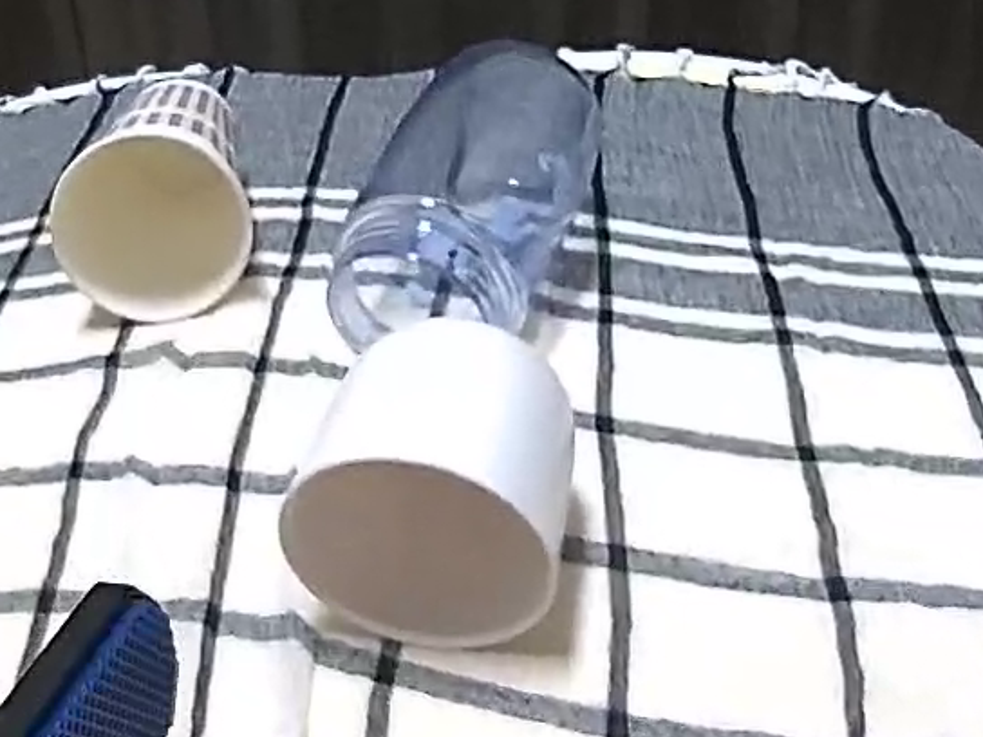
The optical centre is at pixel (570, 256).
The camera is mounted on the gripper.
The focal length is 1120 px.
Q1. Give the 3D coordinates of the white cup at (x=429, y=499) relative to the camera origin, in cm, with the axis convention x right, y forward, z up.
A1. [-3.6, 24.5, -4.8]

